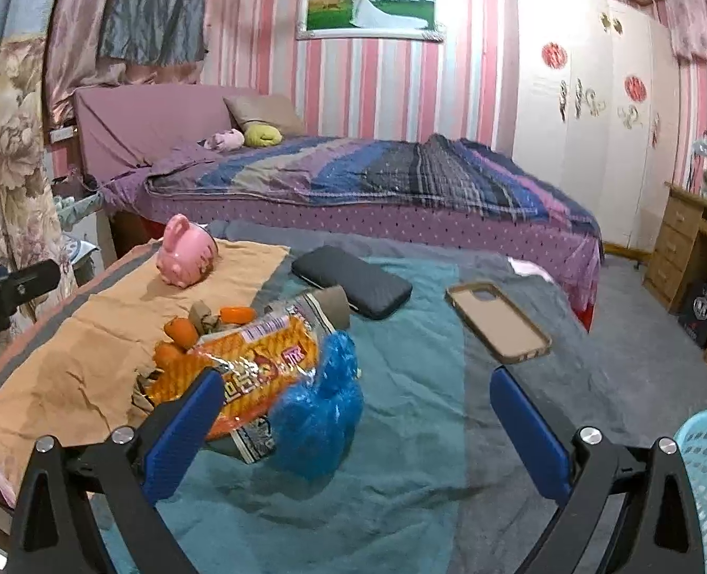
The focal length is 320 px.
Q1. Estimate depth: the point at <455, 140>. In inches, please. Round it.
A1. It's about 97 inches away.

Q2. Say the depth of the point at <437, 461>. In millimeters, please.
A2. The camera is 207 millimeters from the point at <437, 461>.

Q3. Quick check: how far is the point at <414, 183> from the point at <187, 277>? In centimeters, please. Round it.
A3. They're about 78 centimeters apart.

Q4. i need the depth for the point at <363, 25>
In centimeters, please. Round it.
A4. It's 215 centimeters away.

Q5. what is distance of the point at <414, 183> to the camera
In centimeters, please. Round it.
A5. Roughly 97 centimeters.

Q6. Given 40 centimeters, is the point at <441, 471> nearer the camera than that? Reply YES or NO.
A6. YES

